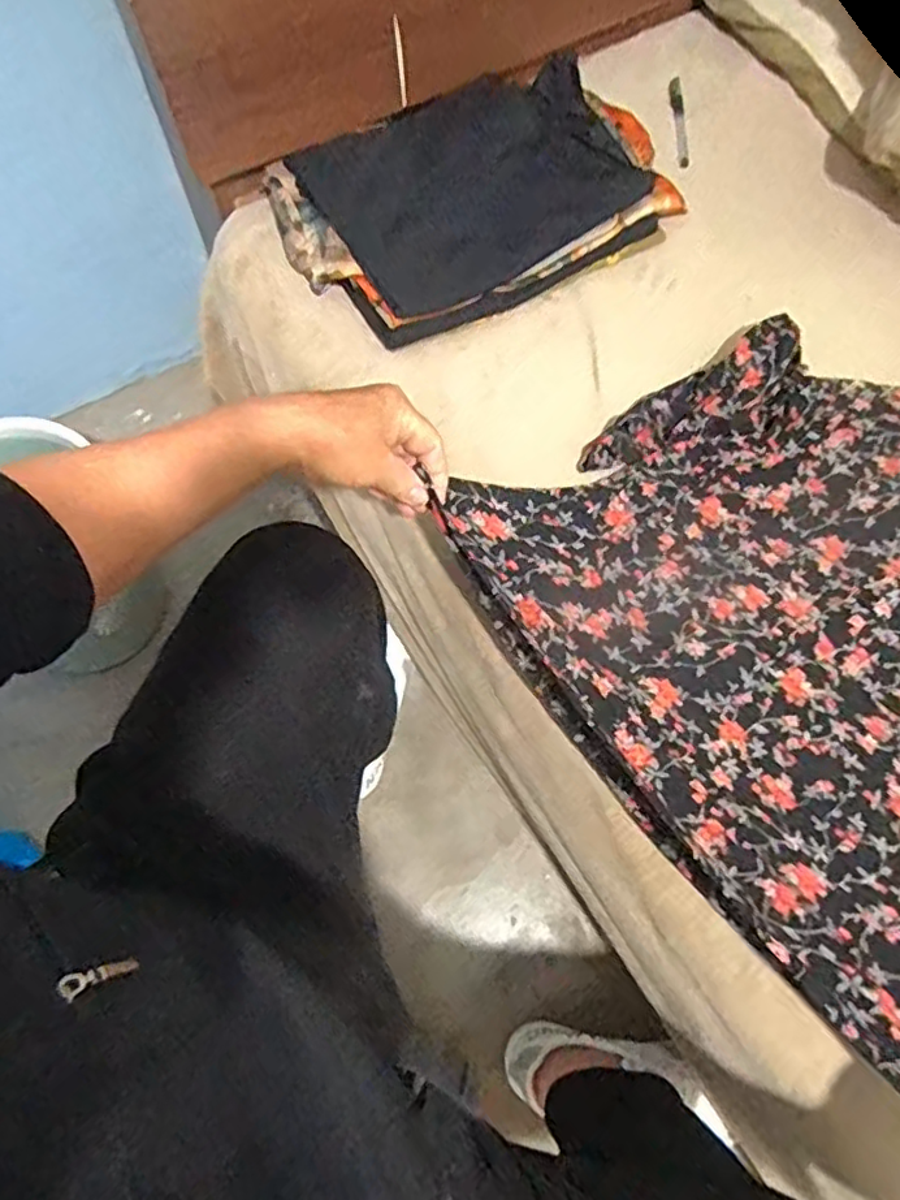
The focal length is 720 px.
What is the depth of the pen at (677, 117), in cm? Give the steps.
Opposite edges: (673, 77), (686, 168)
True size across the view ≈ 10.5 cm
Apparent size = √((686 - 673)² + (168 - 77)²) = 92 px
Distance from the camera = focal length · true size / apparent size = 720 · 10.5 / 92 = 82.2 cm
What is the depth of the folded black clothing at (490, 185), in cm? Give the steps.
Opposite edges: (345, 245), (616, 136)
True size across the view ≈ 29.7 cm
Apparent size = √((616 - 345)² + (245 - 136)²) = 292 px
Distance from the camera = focal length · true size / apparent size = 720 · 29.7 / 292 = 73.2 cm
